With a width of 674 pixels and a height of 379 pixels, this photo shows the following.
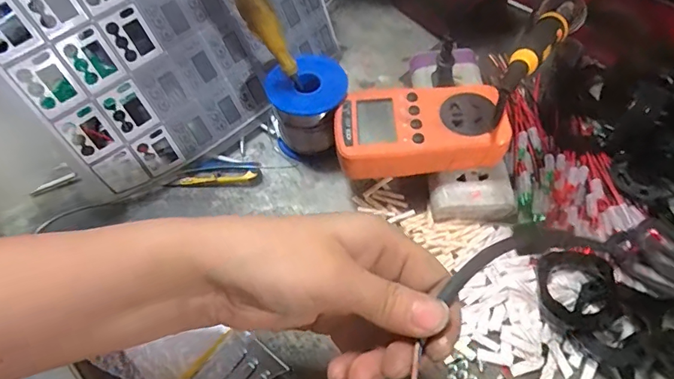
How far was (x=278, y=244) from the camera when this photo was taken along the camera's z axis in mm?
186

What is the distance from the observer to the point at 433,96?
0.346 meters

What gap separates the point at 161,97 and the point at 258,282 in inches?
8.75

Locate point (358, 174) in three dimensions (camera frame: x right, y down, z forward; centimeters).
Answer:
(1.7, -1.1, 33.7)

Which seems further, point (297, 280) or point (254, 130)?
point (254, 130)

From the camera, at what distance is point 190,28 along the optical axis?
348 mm

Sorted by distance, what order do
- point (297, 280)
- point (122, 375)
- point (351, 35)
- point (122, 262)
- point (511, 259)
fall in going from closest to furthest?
1. point (297, 280)
2. point (122, 262)
3. point (122, 375)
4. point (511, 259)
5. point (351, 35)

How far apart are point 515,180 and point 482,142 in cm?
5.9

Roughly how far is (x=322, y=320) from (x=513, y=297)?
0.159 metres

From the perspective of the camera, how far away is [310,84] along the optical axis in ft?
1.190

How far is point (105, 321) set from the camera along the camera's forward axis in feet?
0.688

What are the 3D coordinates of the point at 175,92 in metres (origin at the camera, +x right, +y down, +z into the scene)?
(-0.127, -0.077, 0.348)

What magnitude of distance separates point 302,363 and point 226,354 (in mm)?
55

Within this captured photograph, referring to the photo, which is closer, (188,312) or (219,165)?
(188,312)

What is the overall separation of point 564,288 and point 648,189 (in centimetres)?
10.6

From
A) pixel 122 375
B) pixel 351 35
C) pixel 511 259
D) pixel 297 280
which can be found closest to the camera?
pixel 297 280

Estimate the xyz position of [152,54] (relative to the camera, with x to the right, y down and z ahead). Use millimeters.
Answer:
(-139, -102, 333)

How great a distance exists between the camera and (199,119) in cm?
36.9

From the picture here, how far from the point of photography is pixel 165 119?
1.146ft

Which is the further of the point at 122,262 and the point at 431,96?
the point at 431,96

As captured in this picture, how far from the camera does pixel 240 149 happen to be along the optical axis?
0.400 metres

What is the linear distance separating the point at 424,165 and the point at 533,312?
0.128 m

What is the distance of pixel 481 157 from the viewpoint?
1.068 feet
